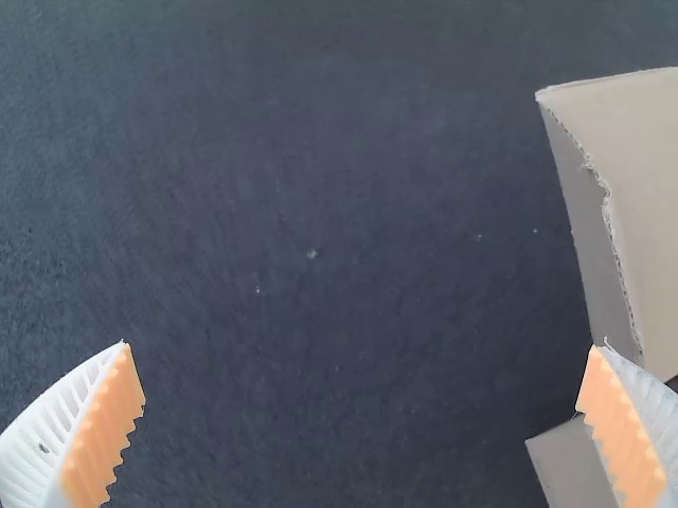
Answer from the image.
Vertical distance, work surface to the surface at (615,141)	6 inches
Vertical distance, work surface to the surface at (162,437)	0 inches
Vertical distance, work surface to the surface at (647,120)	6 inches
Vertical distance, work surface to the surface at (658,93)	6 inches
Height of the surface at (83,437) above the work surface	8 inches
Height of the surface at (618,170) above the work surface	5 inches
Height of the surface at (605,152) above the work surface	6 inches
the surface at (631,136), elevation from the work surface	6 inches
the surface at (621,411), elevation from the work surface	8 inches
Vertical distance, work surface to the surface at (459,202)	0 inches
